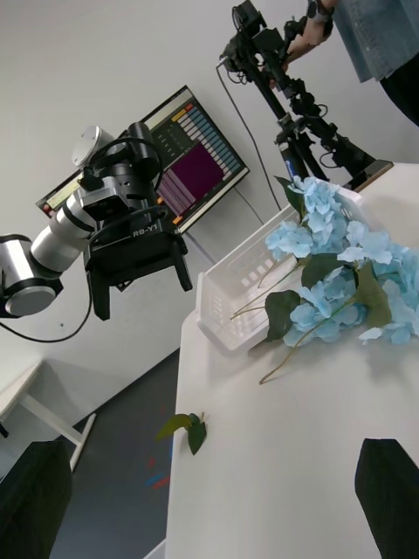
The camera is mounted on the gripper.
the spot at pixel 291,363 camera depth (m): 0.56
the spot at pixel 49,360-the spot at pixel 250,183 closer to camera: spot at pixel 250,183
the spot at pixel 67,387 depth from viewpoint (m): 2.97
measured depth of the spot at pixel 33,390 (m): 2.95
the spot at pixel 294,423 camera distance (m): 0.47
